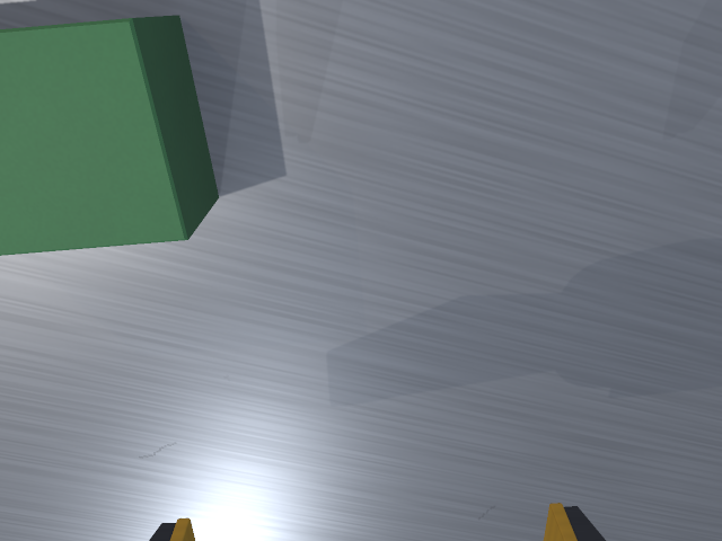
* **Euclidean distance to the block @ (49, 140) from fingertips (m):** 0.092
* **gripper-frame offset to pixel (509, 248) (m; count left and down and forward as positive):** -0.033, -0.043, 0.043
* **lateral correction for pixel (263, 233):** left
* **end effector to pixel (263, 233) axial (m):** 0.044
